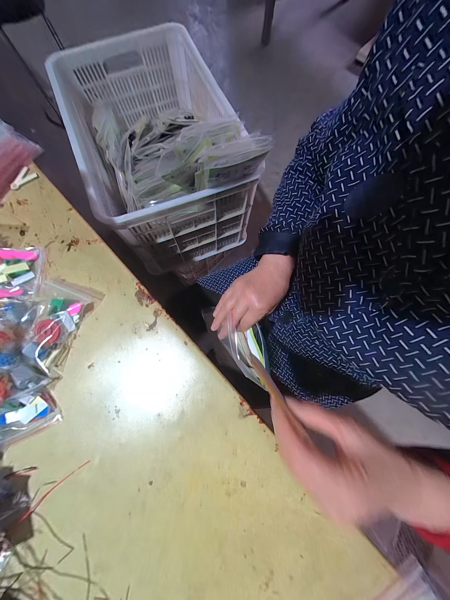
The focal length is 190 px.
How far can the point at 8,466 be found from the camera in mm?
241

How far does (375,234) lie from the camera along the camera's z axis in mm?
184

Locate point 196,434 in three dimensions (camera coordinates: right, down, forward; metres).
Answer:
(-0.037, 0.175, 0.252)

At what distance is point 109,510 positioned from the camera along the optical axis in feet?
0.761

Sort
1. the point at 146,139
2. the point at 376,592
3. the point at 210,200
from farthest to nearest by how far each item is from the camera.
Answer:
1. the point at 146,139
2. the point at 210,200
3. the point at 376,592

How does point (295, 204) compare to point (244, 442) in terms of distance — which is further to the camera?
point (295, 204)

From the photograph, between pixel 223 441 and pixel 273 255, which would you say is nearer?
pixel 223 441

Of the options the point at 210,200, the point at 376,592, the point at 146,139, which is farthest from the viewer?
the point at 146,139

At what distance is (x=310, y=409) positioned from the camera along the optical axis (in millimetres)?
190

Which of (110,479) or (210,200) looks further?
(210,200)

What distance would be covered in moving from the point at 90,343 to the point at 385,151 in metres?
0.393

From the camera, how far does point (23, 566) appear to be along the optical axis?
0.220 m

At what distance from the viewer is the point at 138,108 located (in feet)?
2.350

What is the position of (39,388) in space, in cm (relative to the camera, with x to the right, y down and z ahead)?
(-24.0, 11.5, 25.0)

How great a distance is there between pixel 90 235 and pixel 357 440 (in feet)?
1.388

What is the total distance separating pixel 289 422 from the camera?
0.566 feet

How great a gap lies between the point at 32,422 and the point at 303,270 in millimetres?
387

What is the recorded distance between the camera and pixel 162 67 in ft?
2.144

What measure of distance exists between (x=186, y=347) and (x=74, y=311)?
162 millimetres

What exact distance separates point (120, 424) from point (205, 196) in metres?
0.459

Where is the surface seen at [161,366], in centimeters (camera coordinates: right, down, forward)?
(-8.9, 9.2, 26.8)

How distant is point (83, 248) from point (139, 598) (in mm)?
441

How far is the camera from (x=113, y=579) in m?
0.219
